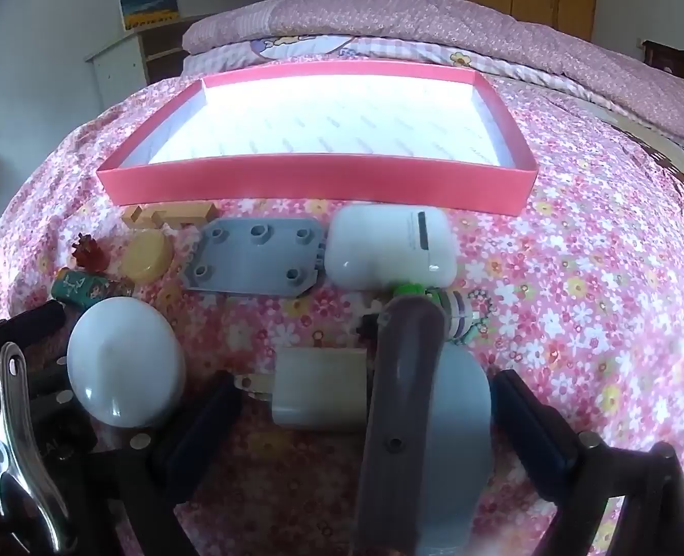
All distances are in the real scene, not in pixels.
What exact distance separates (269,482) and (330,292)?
0.263 feet

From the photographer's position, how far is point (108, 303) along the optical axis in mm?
87

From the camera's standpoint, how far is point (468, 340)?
0.386ft

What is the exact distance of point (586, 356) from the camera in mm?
105

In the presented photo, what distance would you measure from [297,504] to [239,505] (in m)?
0.02

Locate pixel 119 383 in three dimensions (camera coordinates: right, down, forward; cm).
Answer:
(-6.8, 3.1, 7.4)

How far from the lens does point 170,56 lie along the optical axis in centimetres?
103.4

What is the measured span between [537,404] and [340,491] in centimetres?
6.9

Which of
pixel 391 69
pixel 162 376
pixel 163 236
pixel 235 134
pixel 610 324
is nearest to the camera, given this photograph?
pixel 162 376

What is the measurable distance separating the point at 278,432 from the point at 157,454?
0.154 ft

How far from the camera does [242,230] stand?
0.505ft

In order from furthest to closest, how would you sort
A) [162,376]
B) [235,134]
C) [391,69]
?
1. [391,69]
2. [235,134]
3. [162,376]

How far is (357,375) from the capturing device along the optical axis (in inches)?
3.55

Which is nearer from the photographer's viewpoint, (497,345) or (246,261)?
(497,345)

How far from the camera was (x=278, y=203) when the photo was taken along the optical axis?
0.17 metres

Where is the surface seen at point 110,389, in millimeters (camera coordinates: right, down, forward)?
(-71, 33, 72)

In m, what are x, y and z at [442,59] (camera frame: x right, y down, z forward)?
(0.228, -0.528, 0.594)

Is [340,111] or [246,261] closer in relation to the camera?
[246,261]

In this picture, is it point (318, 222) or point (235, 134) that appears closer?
point (318, 222)

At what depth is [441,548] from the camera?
6.5 cm

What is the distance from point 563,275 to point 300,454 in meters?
0.15

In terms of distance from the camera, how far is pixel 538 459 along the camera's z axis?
0.06m

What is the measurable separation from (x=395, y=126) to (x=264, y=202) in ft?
0.38
